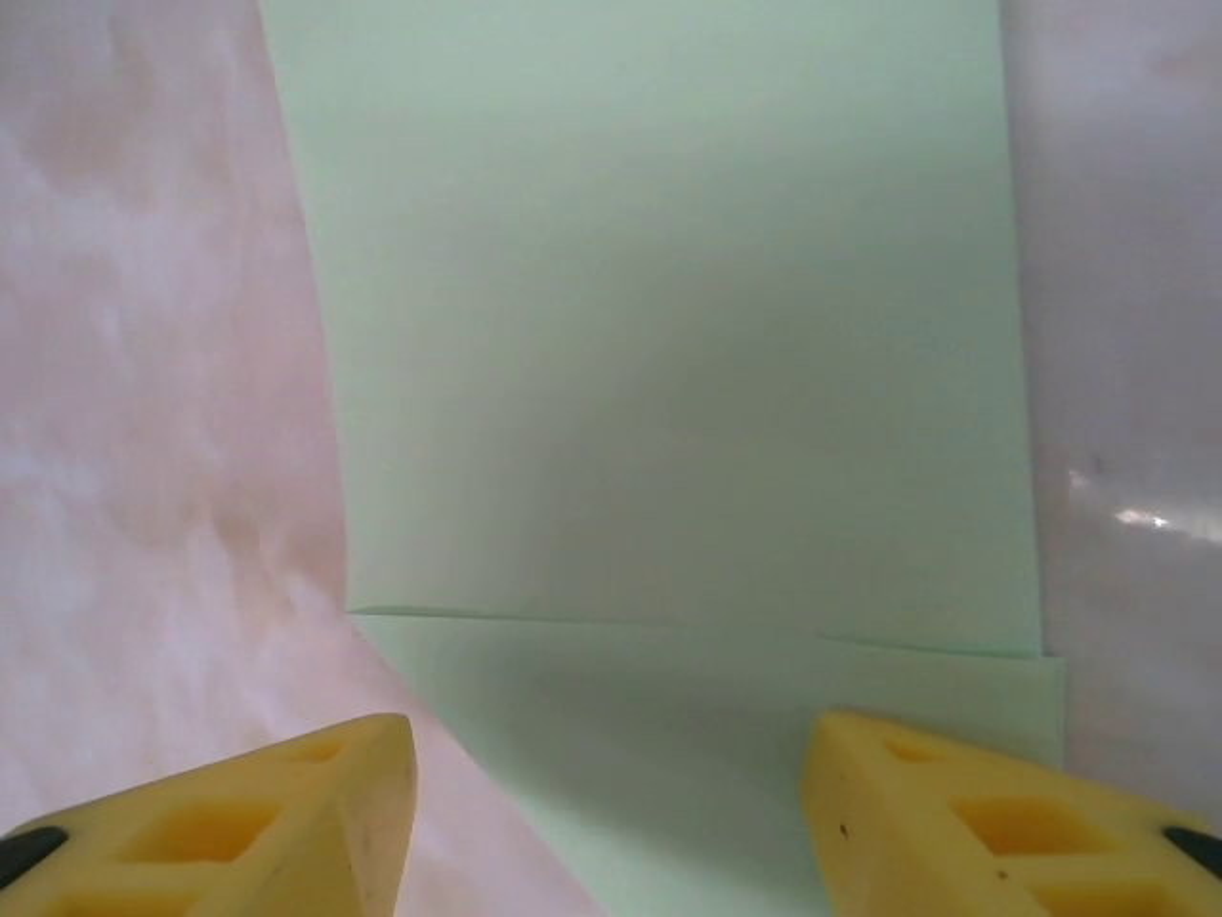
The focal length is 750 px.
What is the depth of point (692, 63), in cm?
9.1
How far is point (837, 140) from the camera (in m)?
0.086
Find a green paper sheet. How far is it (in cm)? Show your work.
Pixel: (669, 266)
Opposite edges: (325, 326), (1018, 326)
Size in pixels = 1018 - 325 = 693 px
Actual size ≈ 9.4 cm
Depth = focal length × actual size / size in pixels = 750 × 9.4 / 693 = 10.2 cm
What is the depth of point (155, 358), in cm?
12.7
